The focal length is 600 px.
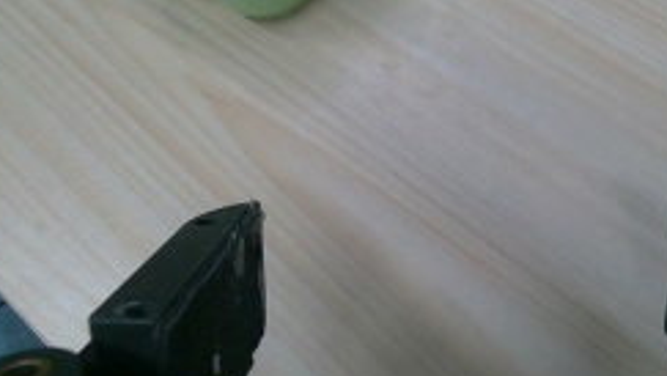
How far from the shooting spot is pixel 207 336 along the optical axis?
75mm

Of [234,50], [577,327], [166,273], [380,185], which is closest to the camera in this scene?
[166,273]

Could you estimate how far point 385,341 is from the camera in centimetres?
12.8

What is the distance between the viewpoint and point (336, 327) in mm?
131

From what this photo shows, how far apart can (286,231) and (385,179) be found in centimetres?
2.6

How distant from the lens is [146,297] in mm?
70

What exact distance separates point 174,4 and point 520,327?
0.12 metres

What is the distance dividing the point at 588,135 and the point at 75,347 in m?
0.12

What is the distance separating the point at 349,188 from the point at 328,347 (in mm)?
37

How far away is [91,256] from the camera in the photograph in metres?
0.15

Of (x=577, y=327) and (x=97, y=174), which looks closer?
(x=577, y=327)

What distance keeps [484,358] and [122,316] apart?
0.265 ft

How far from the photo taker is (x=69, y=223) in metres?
0.15

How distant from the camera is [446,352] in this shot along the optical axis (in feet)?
0.41

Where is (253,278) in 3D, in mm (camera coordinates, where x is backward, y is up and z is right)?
(-92, -14, -12)

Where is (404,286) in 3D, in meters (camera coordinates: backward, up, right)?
(-0.131, -0.022, 0.016)

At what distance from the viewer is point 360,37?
155 millimetres

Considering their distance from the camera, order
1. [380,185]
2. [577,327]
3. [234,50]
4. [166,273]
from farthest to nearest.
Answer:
[234,50] > [380,185] > [577,327] > [166,273]

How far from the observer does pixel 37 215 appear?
0.16 m

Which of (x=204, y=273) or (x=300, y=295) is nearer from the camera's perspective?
(x=204, y=273)

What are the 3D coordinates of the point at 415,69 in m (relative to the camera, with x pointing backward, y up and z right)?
(-0.148, 0.030, 0.021)
